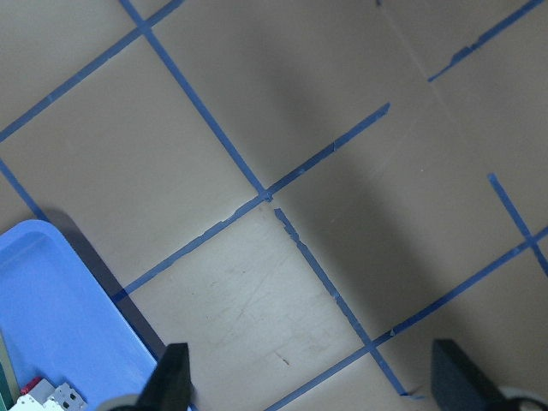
1. What's the as-the-crow-flies distance from the point at column 199, row 203 to the point at column 379, row 80 (cm)?
25.9 centimetres
2. Check: the point at column 450, row 203 nearer than 76 centimetres to camera?
yes
3. Checking: how far is the point at column 8, row 39 from the point at column 138, row 247 (cm)?
28.4 centimetres
4. Range to the point at column 379, row 80 (cm)?
46.6 centimetres
5. depth from camera for the point at column 8, row 39
Use cm.
45.6 centimetres
6. Is the point at column 496, row 127 in excess of 30 centimetres from the lens?
yes
7. Measure the straight-line distance from the point at column 287, row 366 to the point at column 450, row 203. Use cm.
29.3 centimetres
8. Depth to the point at column 199, row 203, please. Use cm.
48.4 centimetres
